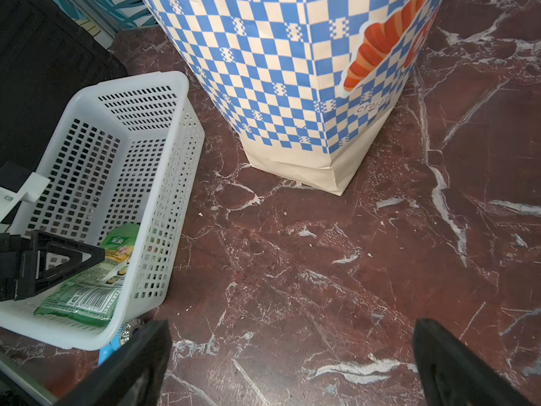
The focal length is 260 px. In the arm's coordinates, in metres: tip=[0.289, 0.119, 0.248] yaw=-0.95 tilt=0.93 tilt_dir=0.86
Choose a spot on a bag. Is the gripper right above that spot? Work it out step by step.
Bag: at (299, 36)
Going straight down, the gripper lands at: (352, 318)
Gap right in the image ≈ 0.002 m
Gap up in the image ≈ 0.157 m
Image right, in the arm's axes = (cos(yaw), sin(yaw)) = (cos(-0.95), sin(-0.95)) = (0.582, -0.813)
Image up, in the arm's axes = (-sin(yaw), cos(yaw)) = (0.813, 0.582)
Move = gap right × image right + gap up × image up = 0.002 × (0.582, -0.813) + 0.157 × (0.813, 0.582) = (0.129, 0.090) m
Goal = tip + move = (0.289, 0.119) + (0.129, 0.090) = (0.418, 0.209) m
Distance to move = √(0.129² + 0.090²) = 0.157 m
Lined up (within 0.02 m)? 0.157 ≥ 0.02, so no
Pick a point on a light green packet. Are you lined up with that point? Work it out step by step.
Light green packet: at (83, 300)
Going straight down, the gripper lands at: (352, 318)
Gap right in the image ≈ -0.329 m
Gap up in the image ≈ 0.015 m
Image right, in the arm's axes = (cos(yaw), sin(yaw)) = (cos(-0.95), sin(-0.95)) = (0.582, -0.813)
Image up, in the arm's axes = (-sin(yaw), cos(yaw)) = (0.813, 0.582)
Move = gap right × image right + gap up × image up = -0.329 × (0.582, -0.813) + 0.015 × (0.813, 0.582) = (-0.179, 0.276) m
Goal = tip + move = (0.289, 0.119) + (-0.179, 0.276) = (0.110, 0.395) m
Distance to move = √((-0.179)² + 0.276²) = 0.329 m
Lined up (within 0.02 m)? 0.329 ≥ 0.02, so no
